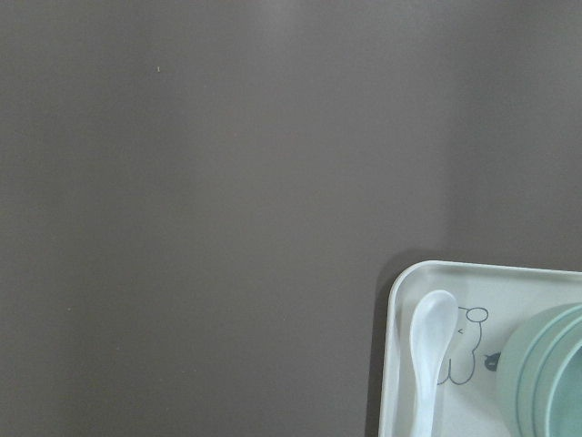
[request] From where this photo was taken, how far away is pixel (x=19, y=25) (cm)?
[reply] 29.7 cm
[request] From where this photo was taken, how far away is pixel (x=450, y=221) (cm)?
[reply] 34.4 cm
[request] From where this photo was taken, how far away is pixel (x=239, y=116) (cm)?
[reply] 31.9 cm
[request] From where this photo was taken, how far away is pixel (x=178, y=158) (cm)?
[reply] 31.2 cm
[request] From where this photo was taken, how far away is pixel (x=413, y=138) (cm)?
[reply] 34.0 cm
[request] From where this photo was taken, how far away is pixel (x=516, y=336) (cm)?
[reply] 30.9 cm
